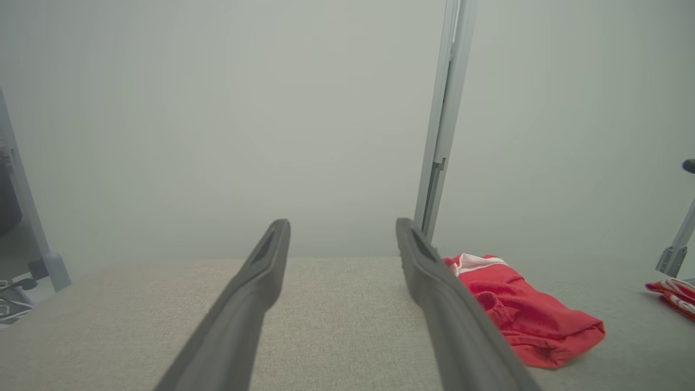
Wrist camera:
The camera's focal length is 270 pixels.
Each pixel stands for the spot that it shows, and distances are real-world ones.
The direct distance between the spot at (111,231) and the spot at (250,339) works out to 80.0 cm.
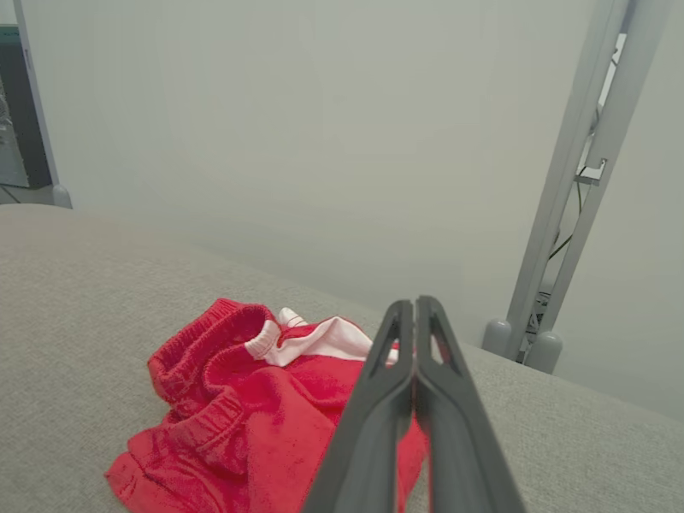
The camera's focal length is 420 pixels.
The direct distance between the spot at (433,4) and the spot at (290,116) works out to 26.1 cm.
